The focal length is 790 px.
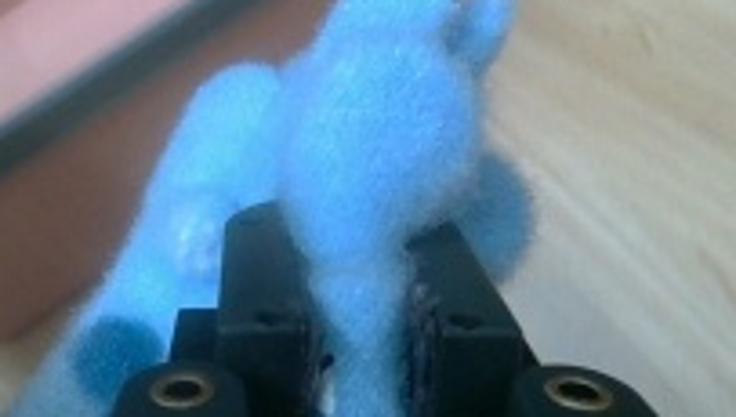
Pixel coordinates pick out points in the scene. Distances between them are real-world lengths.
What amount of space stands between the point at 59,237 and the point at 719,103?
0.229 meters

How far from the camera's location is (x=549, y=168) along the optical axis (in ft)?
0.930

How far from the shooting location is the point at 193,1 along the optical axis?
8.85 inches

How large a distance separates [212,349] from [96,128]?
0.168 metres

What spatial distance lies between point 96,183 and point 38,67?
0.137 meters

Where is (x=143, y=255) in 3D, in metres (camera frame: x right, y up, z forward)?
(-0.029, -0.006, 0.098)

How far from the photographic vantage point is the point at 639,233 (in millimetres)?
265

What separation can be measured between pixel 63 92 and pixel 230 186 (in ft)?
0.436

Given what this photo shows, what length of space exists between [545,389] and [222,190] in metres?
0.047

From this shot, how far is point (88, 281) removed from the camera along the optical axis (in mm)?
274

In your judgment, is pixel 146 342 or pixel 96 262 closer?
pixel 146 342

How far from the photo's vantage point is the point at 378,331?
83 mm

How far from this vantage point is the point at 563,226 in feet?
0.884

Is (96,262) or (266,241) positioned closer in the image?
(266,241)

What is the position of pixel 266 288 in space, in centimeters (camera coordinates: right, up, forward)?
(-1.1, -0.8, 8.0)

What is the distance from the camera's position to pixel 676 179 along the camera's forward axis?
0.903 ft

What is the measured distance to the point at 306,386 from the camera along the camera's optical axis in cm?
7.6

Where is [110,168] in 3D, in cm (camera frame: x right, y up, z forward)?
(-8.3, 1.3, 24.5)

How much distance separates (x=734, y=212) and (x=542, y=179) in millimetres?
59

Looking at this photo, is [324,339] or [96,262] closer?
[324,339]

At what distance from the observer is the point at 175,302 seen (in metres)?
0.094
